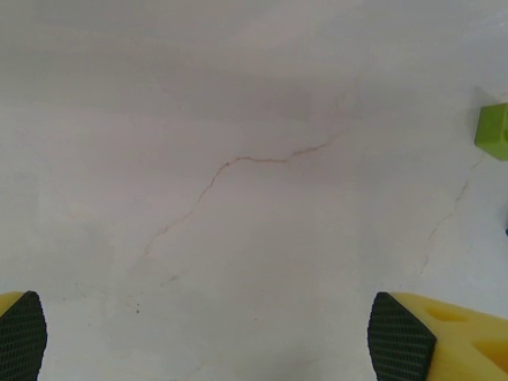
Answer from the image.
Operator: If the robot's other arm moved the small green brick near (505, 127) into line with this gripper, toward which side of the image would it move it?
Robot: left
Operator: Would the fingertips go beyond being level with the small green brick near (505, 127) if the gripper moved 500 millimeters the way it points? (yes/no)
Robot: yes
